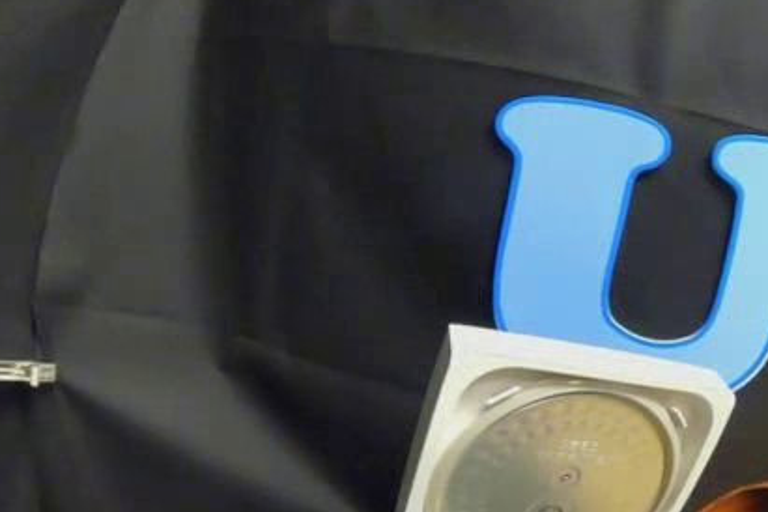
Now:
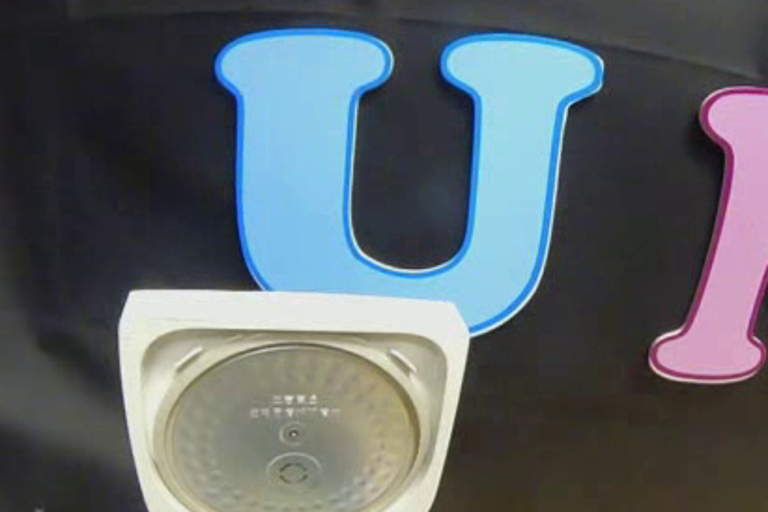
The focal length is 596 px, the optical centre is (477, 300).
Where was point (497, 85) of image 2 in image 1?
[760, 183]
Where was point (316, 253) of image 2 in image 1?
[570, 312]
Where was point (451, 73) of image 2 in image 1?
[721, 166]
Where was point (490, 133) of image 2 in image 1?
[748, 225]
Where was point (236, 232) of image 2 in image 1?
[490, 282]
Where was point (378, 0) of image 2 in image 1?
[660, 87]
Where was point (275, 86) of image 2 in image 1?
[556, 151]
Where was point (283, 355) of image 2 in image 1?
[584, 403]
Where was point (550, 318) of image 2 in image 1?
[766, 393]
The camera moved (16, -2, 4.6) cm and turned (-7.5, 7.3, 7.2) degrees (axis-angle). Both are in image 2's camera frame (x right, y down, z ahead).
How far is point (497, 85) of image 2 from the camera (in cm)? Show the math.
Match in image 1: (760, 183)
Lens distortion: too large to triangulate
Depth: about 46.4 cm
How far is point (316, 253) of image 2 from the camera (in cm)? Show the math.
Match in image 1: (570, 312)
Lens distortion: too large to triangulate
Depth: about 53.2 cm
